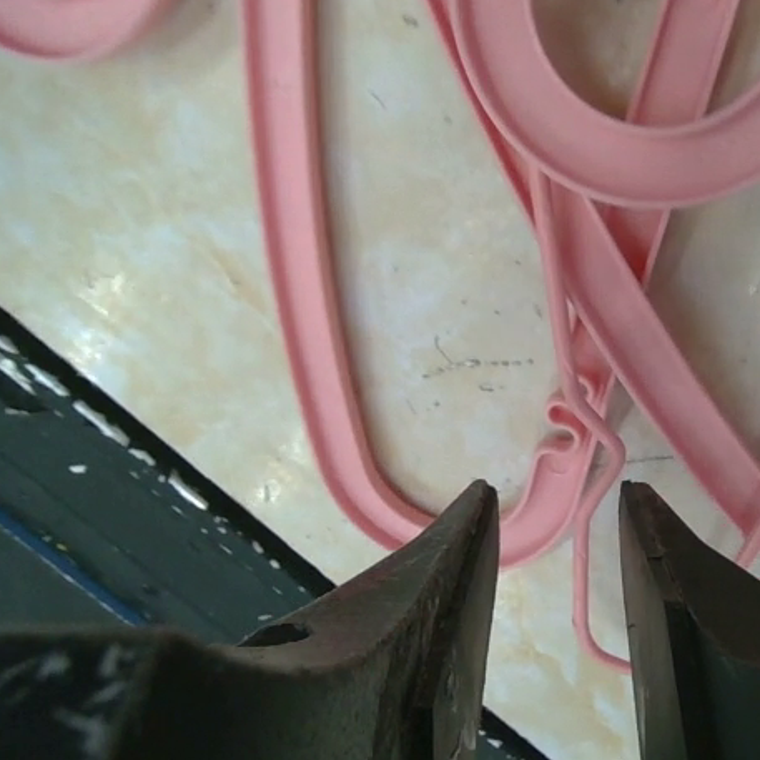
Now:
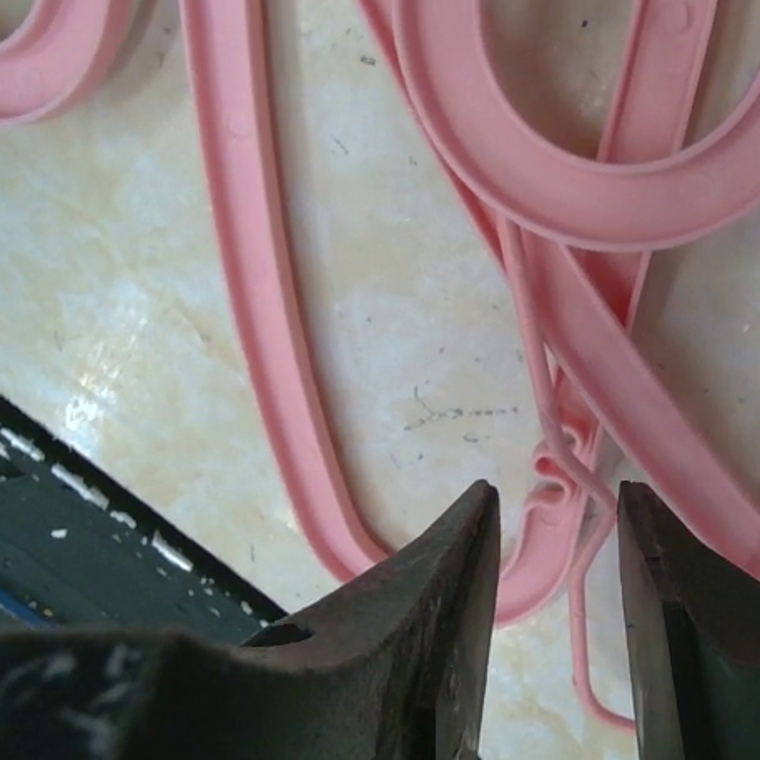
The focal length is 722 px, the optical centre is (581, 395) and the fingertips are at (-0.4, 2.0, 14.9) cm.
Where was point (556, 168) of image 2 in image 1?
[588, 127]
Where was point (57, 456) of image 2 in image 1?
[80, 393]
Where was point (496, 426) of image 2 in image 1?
[511, 376]
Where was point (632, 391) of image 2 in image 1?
[644, 346]
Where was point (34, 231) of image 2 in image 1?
[73, 172]
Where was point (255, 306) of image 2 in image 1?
[287, 252]
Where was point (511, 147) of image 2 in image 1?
[548, 104]
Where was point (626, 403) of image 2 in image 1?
[637, 357]
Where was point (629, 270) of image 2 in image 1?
[648, 228]
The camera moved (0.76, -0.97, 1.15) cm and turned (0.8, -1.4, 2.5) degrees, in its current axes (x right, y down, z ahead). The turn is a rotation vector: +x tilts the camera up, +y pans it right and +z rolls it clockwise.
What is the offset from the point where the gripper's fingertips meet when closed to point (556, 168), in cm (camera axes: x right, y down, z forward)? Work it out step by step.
In image 1: (588, 127)
Lens distortion: small
Corrected for the turn = (588, 127) rotated by (-0.8, 1.4, -2.5) degrees = (594, 138)
Parallax in x = 594 - 556 = 38 px
Pixels from centre = 594 - 581 = 13 px
Depth = (focal length * move right - pixels from centre * move ahead) / parallax = (722 * 0.76 - 13 * 1.15) / 38 = (548.72 - 14.95) / 38 = 533.77 / 38 = 14.0 cm
Right of the camera = (x - centre x) * depth / focal length = (556 - 581) * 14.0 / 722 = -0.5 cm
Down from the camera = (y - centre y) * depth / focal length = (168 - 395) * 14.0 / 722 = -4.4 cm
From the fingertips = (right, down, depth) - fingertips = (-0.5, -4.4, 14.0) - (-0.4, 2.0, 14.9) = (-0.1, -6.4, -0.9) cm
Would the fingertips close on that exact spot? no
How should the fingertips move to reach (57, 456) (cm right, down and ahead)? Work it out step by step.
In image 1: (80, 393)
Lens distortion: small
Corrected for the turn = (80, 393) rotated by (-0.8, 1.4, -2.5) degrees = (106, 424)
Parallax in x = 106 - 57 = 49 px
Pixels from centre = 106 - 581 = -475 px
Depth = (focal length * move right - pixels from centre * move ahead) / parallax = (722 * 0.76 - (-475) * 1.15) / 49 = (548.72 - (-546.25)) / 49 = 1094.97 / 49 = 22.3 cm
Right of the camera ~ -16.4 cm
Down from the camera ~ 1.9 cm
From the fingertips = (right, down, depth) - fingertips = (-16.4, 1.9, 22.3) - (-0.4, 2.0, 14.9) = (-16.0, -0.1, 7.4) cm
Would the fingertips close on that exact spot? no
